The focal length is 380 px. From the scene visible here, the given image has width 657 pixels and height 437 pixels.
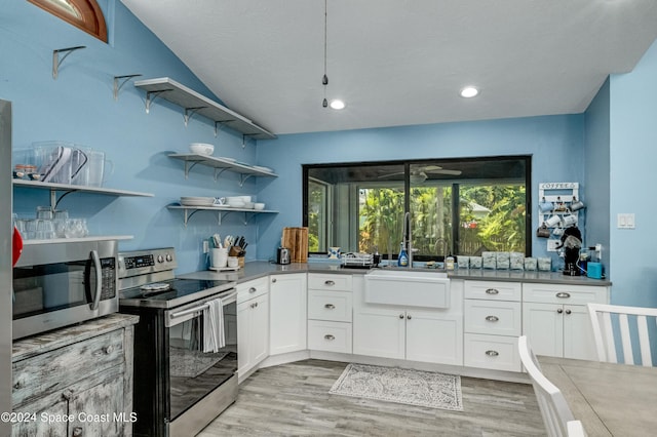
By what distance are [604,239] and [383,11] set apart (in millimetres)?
2400

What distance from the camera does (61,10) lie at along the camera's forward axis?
7.20 feet

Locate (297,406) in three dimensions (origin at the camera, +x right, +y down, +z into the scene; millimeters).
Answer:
(-223, 1341, 2734)

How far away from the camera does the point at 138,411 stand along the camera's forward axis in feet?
6.97

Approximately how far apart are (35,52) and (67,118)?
0.35 meters

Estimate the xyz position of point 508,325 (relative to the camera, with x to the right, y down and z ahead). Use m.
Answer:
(1.48, 0.88, 3.16)

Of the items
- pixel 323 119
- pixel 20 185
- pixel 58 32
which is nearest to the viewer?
pixel 20 185

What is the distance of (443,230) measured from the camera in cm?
402

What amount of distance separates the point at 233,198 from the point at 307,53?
140cm

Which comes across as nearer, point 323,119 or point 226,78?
point 226,78

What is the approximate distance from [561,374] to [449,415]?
138 cm

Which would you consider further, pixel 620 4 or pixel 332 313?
pixel 332 313

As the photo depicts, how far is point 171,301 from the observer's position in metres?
2.14

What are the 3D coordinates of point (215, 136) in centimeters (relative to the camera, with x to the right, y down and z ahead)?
(-108, -78, 365)

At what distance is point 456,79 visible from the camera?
10.4ft

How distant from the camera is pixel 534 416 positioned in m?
2.60

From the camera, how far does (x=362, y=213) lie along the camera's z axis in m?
4.35

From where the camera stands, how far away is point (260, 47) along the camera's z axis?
2.96 meters

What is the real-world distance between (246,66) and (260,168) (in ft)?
3.40

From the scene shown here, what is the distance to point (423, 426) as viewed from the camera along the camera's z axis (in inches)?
97.6

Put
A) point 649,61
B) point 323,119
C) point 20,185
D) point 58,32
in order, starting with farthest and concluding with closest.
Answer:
1. point 323,119
2. point 649,61
3. point 58,32
4. point 20,185

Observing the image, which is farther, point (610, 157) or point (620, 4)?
point (610, 157)

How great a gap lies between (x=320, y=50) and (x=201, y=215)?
173cm
